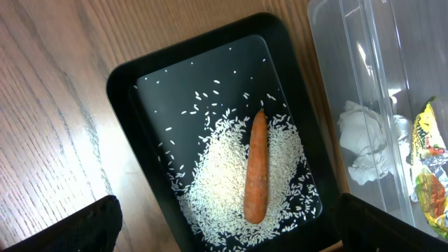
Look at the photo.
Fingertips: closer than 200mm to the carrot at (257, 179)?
yes
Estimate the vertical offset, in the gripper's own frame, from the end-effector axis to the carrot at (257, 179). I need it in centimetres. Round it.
For the arm to point straight at the carrot at (257, 179), its up/down shift in gripper coordinates is 9cm down.
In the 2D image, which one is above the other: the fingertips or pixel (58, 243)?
The fingertips appear above pixel (58, 243) in the 2D image.
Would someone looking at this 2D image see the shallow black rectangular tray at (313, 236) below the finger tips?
Yes.
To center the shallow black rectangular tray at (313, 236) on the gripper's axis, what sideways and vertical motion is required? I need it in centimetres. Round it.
The in-plane displacement from the gripper axis to the shallow black rectangular tray at (313, 236) amounts to 11cm right and 18cm down.
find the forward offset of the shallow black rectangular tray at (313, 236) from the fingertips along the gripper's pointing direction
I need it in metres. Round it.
Roughly 0.13m.
